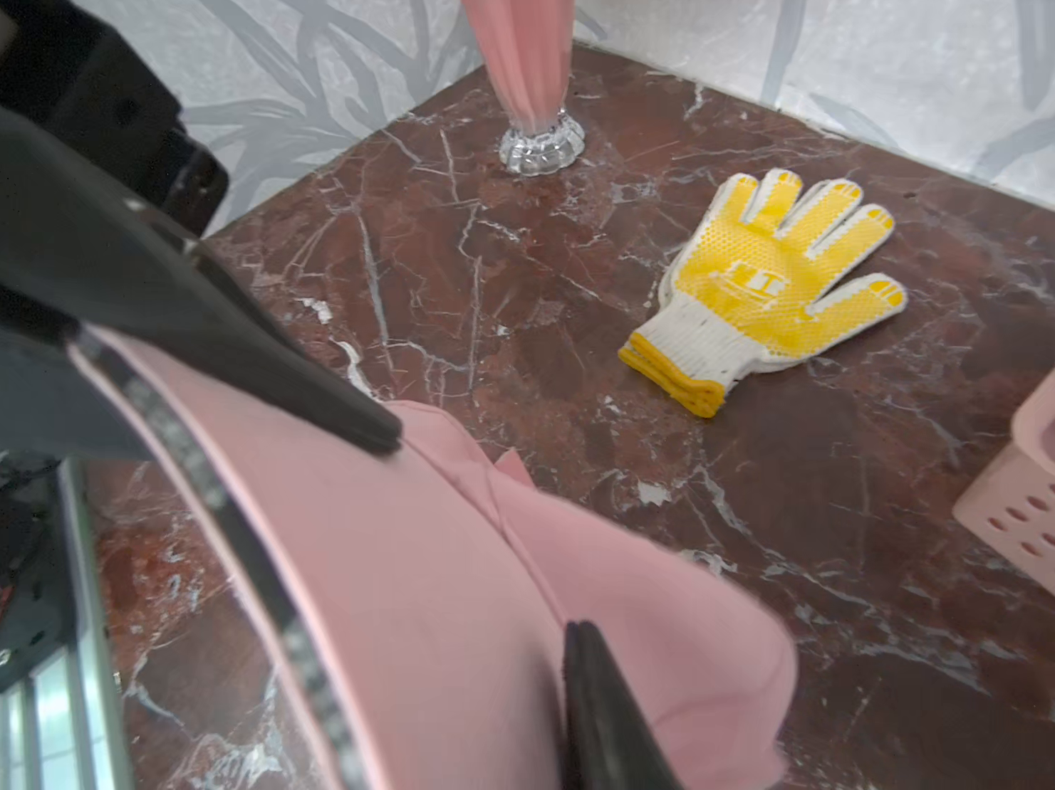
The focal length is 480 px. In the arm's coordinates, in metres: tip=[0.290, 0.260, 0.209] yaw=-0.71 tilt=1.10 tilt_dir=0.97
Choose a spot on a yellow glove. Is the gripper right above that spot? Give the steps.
Yellow glove: at (754, 311)
Where the gripper would land: (520, 640)
Offset right in the image ≈ 0.134 m
Offset up in the image ≈ 0.220 m
Image right, in the arm's axes = (cos(yaw), sin(yaw)) = (cos(-0.71), sin(-0.71)) = (0.758, -0.652)
Image up, in the arm's axes = (-sin(yaw), cos(yaw)) = (0.652, 0.758)
Move = offset right × image right + offset up × image up = 0.134 × (0.758, -0.652) + 0.220 × (0.652, 0.758) = (0.245, 0.079) m
New position = tip + move = (0.290, 0.260) + (0.245, 0.079) = (0.535, 0.339) m
Distance to move = √(0.245² + 0.079²) = 0.257 m
Lined up (within 0.02 m)? 0.257 ≥ 0.02, so no
